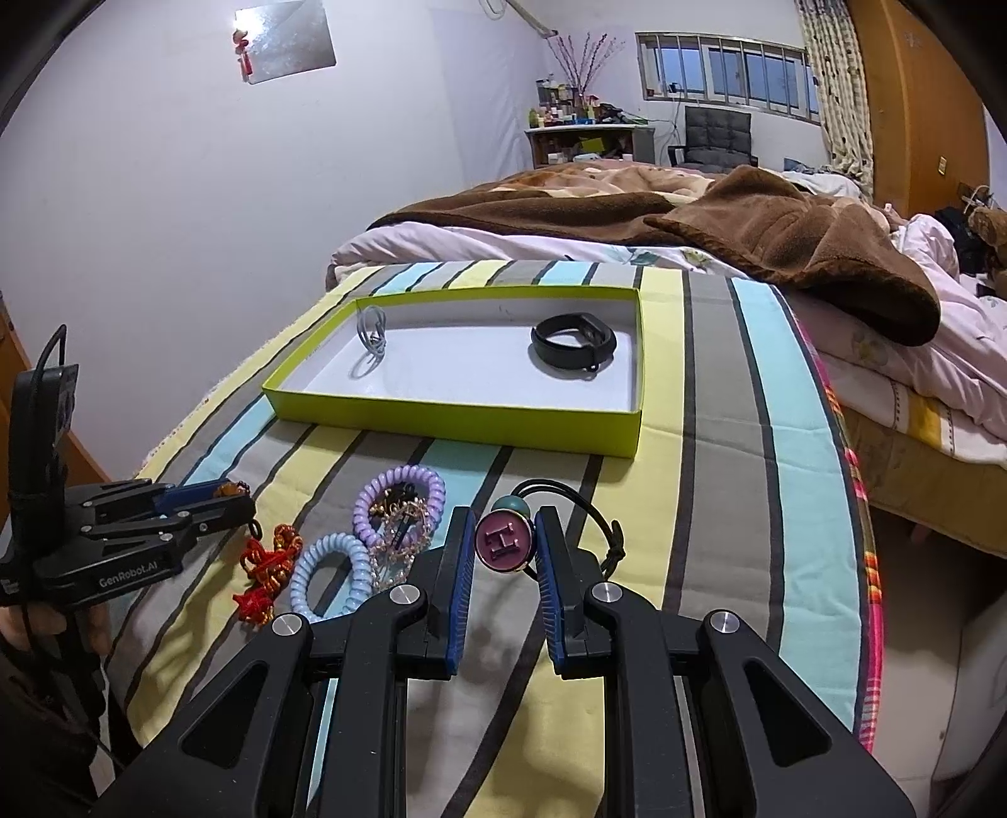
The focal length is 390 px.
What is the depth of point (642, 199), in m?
0.67
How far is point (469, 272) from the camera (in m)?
0.43
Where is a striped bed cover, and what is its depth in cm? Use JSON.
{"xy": [739, 506], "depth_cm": 16.6}
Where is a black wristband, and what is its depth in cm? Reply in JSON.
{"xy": [599, 336], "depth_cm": 26.7}
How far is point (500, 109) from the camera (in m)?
1.72
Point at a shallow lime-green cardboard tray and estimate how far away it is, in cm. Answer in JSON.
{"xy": [529, 427], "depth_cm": 20.8}
